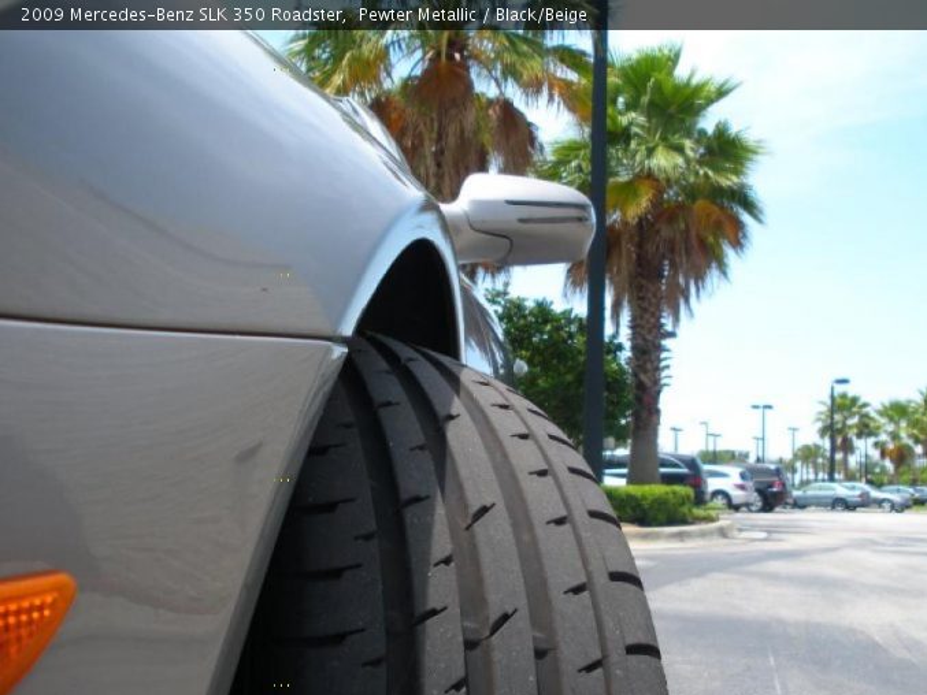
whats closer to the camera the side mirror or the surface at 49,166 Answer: the surface at 49,166
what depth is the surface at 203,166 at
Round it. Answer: Roughly 7 ft from the viewpoint.
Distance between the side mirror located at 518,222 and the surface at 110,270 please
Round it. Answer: Estimated: 2 ft.
